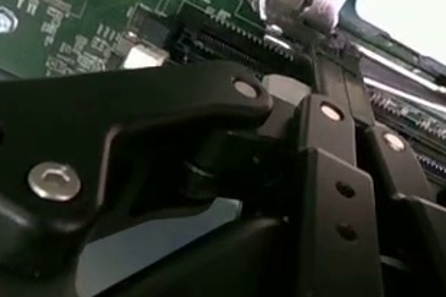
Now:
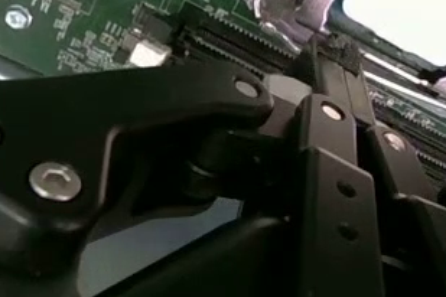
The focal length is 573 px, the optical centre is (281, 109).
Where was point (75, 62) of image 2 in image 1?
[65, 69]
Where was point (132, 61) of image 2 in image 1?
[126, 66]
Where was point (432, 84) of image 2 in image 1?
out of view
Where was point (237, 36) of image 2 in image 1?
[239, 40]
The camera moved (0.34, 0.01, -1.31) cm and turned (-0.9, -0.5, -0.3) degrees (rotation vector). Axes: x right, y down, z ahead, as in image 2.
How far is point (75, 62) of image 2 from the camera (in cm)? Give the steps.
Match in image 1: (65, 69)
Lens distortion: small
With the camera's turn undone = (65, 69) rotated by (0.9, 0.5, 0.3) degrees = (71, 59)
Parallax in x = 71 - 75 = -4 px, too small to triangulate
Depth by eye ~ 18.2 cm
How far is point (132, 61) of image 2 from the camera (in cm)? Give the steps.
Match in image 1: (126, 66)
Lens distortion: small
With the camera's turn undone = (126, 66) rotated by (0.9, 0.5, 0.3) degrees = (131, 56)
Parallax in y = 56 - 61 = -5 px, too small to triangulate
Depth by eye ~ 16.0 cm
